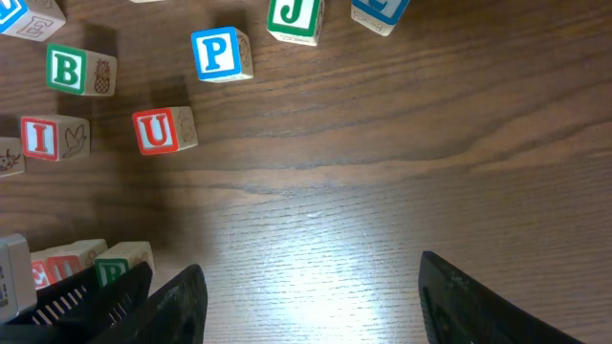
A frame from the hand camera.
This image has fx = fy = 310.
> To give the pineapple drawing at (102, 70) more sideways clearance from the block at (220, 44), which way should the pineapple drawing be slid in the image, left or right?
Left
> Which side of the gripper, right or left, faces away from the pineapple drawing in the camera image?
Right
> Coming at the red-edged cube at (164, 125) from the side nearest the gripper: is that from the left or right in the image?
Right
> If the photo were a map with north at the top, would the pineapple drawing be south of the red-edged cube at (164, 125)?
No
